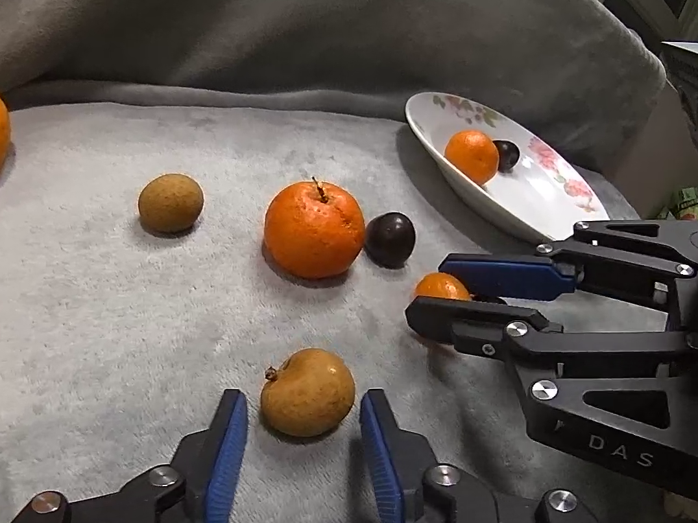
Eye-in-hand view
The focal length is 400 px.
the depth move for the small brown oval fruit near (x=310, y=395) to reach the floral white plate near (x=537, y=201), relative to the camera, is farther
Left/right direction to push the floral white plate near (x=537, y=201) to the small brown oval fruit near (x=310, y=395): left.
Vertical direction in the photo, the floral white plate near (x=537, y=201) to the small brown oval fruit near (x=310, y=395): down.
